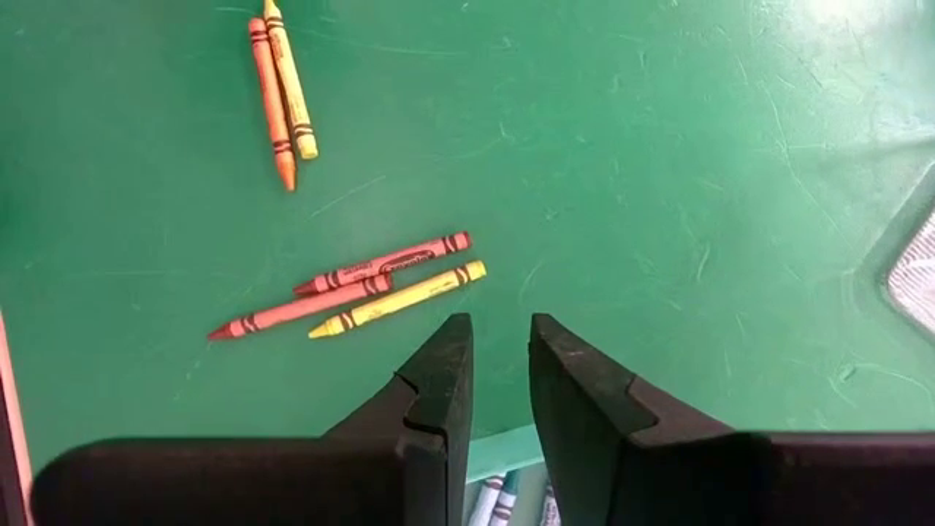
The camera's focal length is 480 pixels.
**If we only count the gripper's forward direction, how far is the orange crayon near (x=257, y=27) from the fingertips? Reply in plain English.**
6.9 inches ahead.

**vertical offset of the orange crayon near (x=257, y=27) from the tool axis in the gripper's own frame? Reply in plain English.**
The up/down move of the end effector in its own frame that lines it up with the orange crayon near (x=257, y=27) is 3.2 inches up.

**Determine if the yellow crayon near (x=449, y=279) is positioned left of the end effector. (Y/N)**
Y

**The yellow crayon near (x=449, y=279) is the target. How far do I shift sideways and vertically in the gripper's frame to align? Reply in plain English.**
Move the gripper 0.7 inches to the left and 1.5 inches down.

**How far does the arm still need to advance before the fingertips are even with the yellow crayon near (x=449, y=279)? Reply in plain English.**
Close to 4.8 inches.

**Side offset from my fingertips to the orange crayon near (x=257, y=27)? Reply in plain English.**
Probably 4.6 inches to the left.

